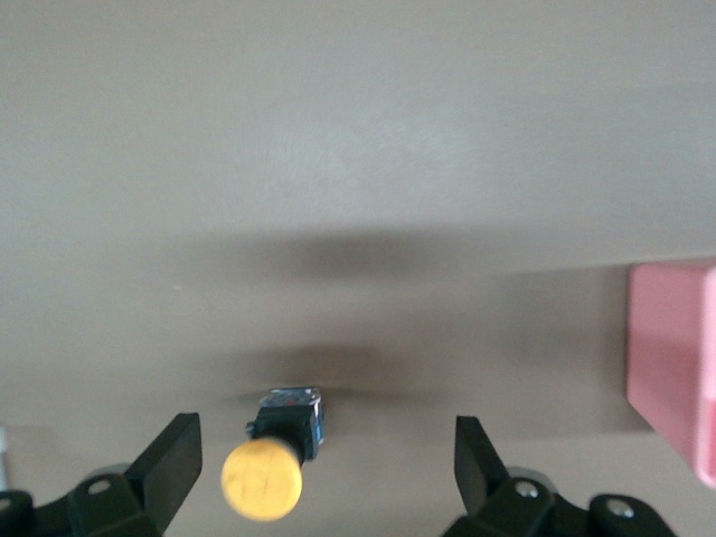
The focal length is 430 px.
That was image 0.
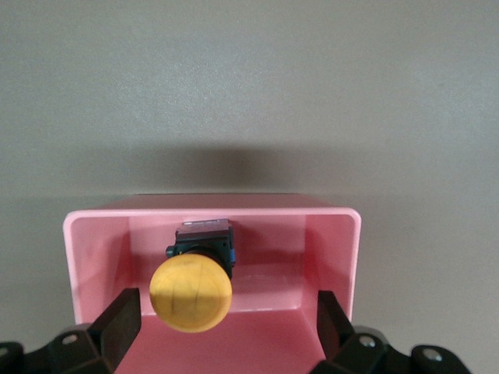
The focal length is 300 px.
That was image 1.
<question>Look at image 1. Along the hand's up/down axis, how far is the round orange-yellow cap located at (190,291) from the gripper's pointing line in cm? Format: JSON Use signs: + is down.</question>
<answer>{"down_cm": -1.7}</answer>
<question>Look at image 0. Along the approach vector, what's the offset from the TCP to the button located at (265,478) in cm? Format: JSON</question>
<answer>{"result_cm": 3.5}</answer>
